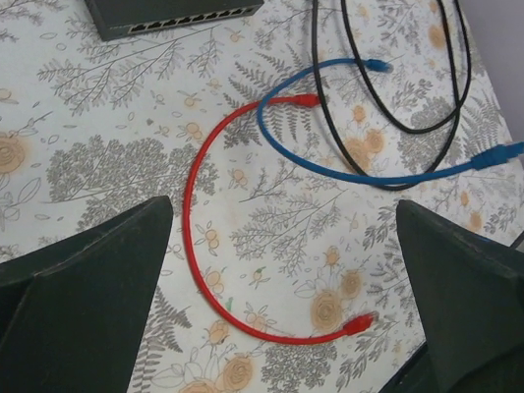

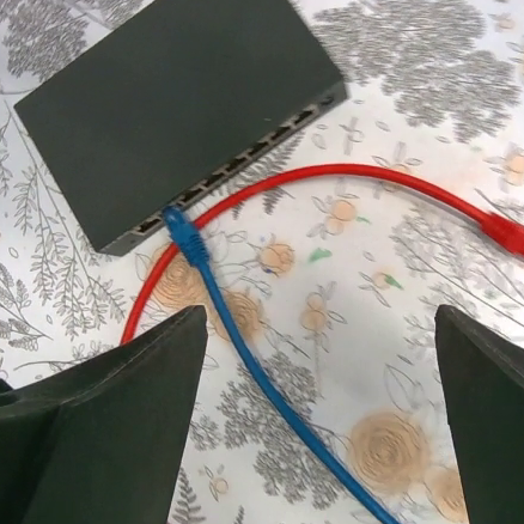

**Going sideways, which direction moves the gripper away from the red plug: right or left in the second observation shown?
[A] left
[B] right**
[A] left

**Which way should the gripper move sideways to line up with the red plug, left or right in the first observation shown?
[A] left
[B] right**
[B] right

